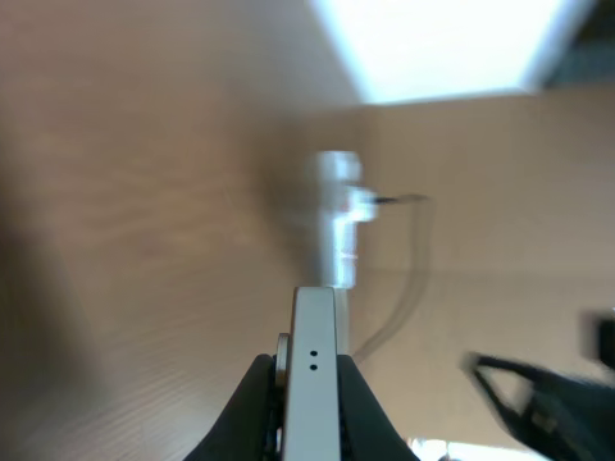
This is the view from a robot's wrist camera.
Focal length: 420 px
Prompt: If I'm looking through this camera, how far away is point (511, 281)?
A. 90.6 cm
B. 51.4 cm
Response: A

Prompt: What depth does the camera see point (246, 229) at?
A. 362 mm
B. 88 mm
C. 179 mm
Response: A

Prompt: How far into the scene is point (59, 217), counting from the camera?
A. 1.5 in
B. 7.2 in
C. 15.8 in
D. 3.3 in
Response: B

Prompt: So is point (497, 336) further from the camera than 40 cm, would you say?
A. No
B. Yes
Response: B

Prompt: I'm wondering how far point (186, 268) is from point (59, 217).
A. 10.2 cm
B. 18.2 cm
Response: A

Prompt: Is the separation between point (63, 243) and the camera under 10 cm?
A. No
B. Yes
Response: A

